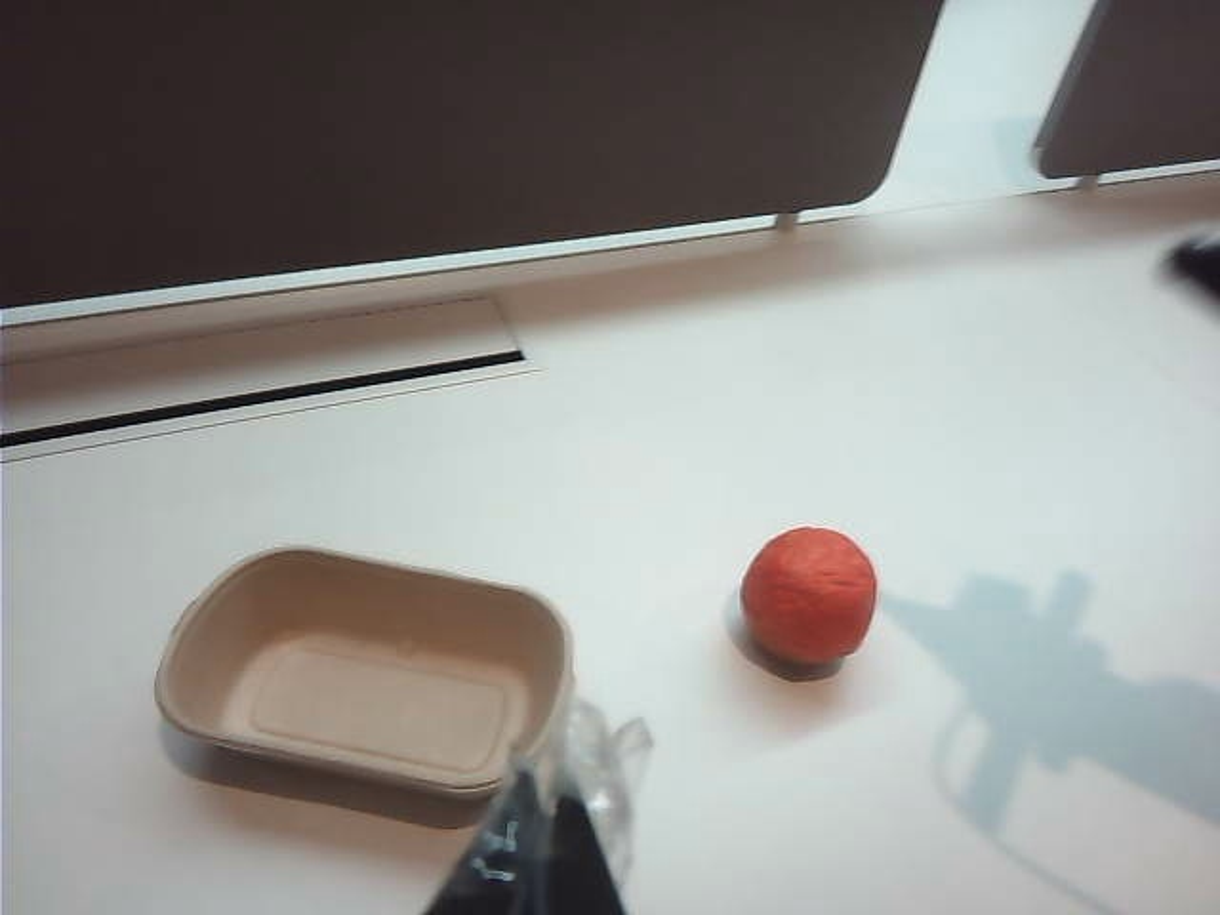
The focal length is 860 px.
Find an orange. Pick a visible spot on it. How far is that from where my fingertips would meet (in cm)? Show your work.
Where the fingertips would meet: at (541, 806), depth ≈ 9.5 cm
Orange: at (811, 582), depth ≈ 45.2 cm
Forward = object depth − fingertip depth = 45.2 − 9.5 = 35.7 cm
Right of the fingertips ≈ 10.6 cm
Down from the fingertips ≈ 2.6 cm
Total distance = √(forward² + right² + down²) = √(35.7² + 10.6² + 2.6²) = 37.3 cm
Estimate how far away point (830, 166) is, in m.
0.805
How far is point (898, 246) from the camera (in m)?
0.902
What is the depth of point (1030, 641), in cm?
52.0
